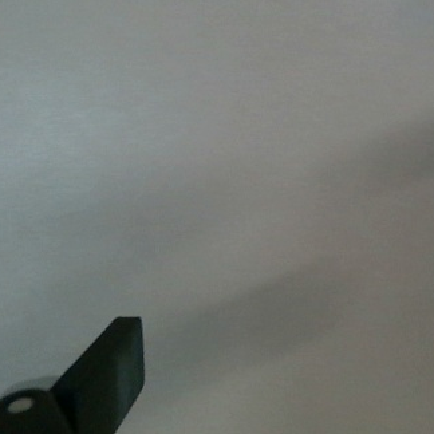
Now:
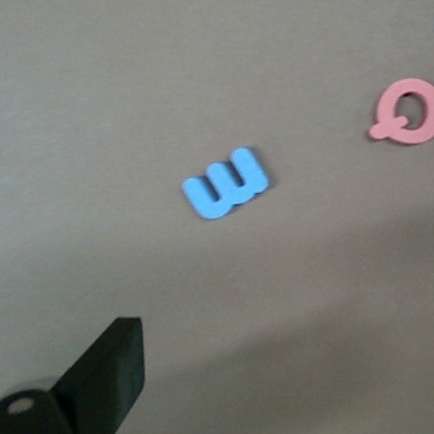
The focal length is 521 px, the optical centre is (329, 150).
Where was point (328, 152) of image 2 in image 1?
out of view
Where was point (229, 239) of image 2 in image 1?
out of view
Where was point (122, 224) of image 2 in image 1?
out of view
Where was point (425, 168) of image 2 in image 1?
out of view
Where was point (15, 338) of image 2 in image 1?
out of view
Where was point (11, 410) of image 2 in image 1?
on the gripper
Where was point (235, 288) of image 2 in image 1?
out of view
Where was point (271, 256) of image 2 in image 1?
out of view
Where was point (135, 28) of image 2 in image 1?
out of view
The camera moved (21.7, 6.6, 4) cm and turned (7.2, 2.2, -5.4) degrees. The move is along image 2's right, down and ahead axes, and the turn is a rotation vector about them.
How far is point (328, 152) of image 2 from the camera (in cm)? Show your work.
Same point in image 1: out of view, so can't triangulate
Estimated depth ≈ 26.0 cm
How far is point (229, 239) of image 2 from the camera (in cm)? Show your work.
Same point in image 1: out of view, so can't triangulate
Estimated depth ≈ 25.9 cm
